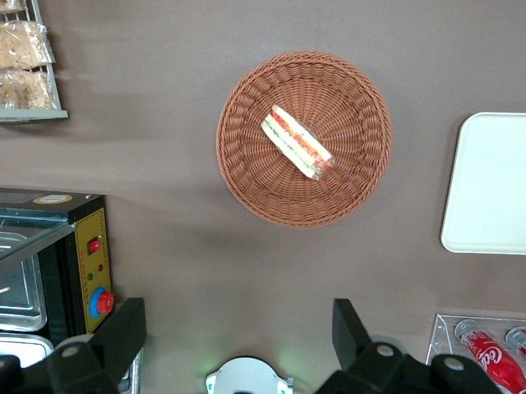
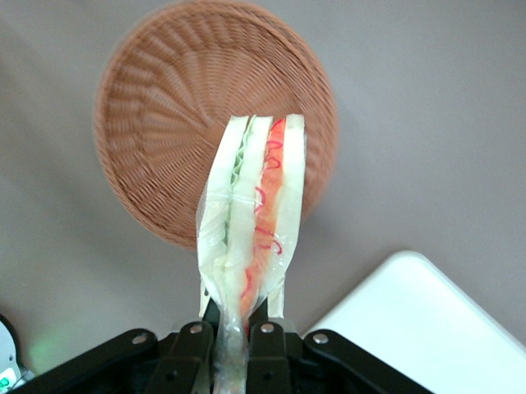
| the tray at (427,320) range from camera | 44.5 cm. |
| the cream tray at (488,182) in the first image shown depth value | 59.0 cm. |
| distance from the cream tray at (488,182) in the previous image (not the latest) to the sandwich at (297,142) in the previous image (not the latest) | 38.2 cm. |
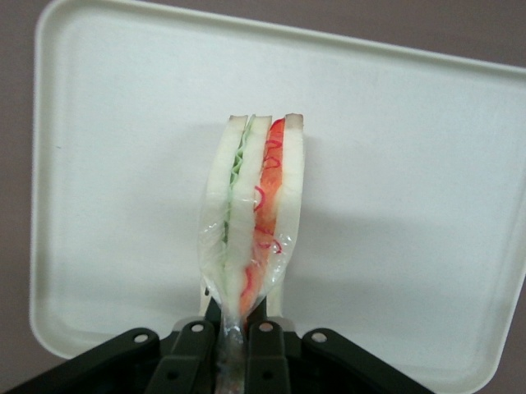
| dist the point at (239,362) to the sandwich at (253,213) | 6.0 cm. |
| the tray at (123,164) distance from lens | 23.5 cm. |
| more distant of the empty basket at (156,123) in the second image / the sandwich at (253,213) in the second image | The empty basket. |
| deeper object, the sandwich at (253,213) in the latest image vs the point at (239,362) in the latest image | The sandwich at (253,213) in the latest image. |
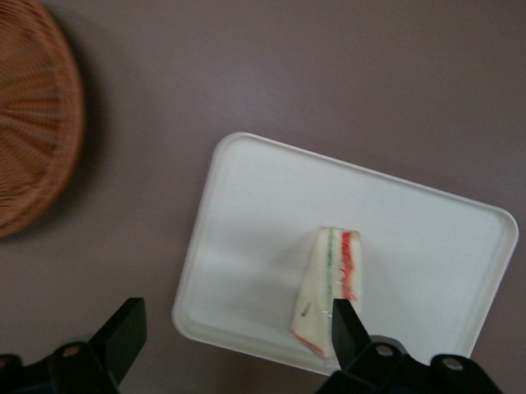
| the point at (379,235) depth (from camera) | 39.0 cm. |
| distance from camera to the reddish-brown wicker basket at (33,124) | 36.2 cm. |
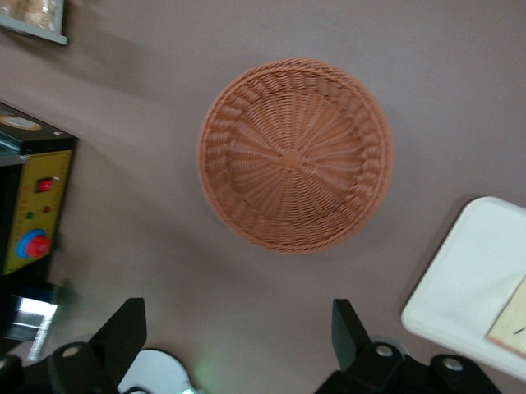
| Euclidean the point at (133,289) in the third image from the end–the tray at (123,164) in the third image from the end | 9.9 cm. |
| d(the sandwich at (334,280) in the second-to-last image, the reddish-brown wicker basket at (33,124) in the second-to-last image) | 38.2 cm. |
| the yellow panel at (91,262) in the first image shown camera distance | 59.4 cm. |
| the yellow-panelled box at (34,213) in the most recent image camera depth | 55.8 cm. |
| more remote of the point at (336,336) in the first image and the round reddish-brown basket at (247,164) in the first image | The round reddish-brown basket at (247,164) in the first image. |
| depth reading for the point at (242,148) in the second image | 16.2 cm. |
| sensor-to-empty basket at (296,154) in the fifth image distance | 52.0 cm. |
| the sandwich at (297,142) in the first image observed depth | 49.7 cm. |
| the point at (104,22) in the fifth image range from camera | 53.1 cm. |
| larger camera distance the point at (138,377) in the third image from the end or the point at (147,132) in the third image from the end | The point at (147,132) in the third image from the end. |
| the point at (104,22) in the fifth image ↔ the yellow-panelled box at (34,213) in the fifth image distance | 35.2 cm. |
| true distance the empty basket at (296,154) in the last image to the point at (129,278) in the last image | 42.3 cm. |
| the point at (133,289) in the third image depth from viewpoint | 25.2 cm. |
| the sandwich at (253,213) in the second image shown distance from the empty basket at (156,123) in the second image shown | 33.0 cm. |
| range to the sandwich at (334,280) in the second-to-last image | 34.6 cm. |
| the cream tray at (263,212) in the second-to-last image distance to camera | 38.7 cm. |
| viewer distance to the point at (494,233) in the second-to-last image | 38.9 cm. |
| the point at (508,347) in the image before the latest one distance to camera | 40.9 cm. |
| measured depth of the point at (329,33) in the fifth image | 47.9 cm. |
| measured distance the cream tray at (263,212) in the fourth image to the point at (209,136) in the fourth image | 11.2 cm. |
